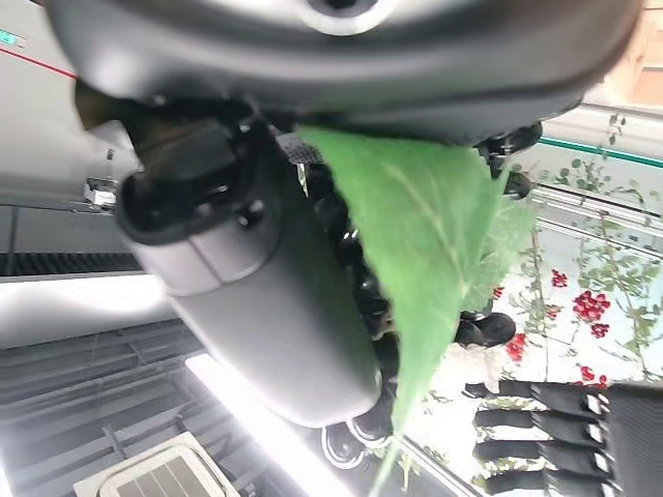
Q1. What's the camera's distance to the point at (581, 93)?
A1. 5.2 centimeters or so.

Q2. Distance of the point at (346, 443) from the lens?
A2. Around 13.6 centimeters.

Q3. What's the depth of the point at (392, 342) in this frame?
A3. Around 10.3 centimeters.

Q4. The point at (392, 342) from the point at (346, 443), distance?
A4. Around 6.4 centimeters.

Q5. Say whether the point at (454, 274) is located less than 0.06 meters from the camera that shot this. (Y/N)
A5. N

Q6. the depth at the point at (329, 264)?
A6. Roughly 7.6 centimeters from the viewpoint.

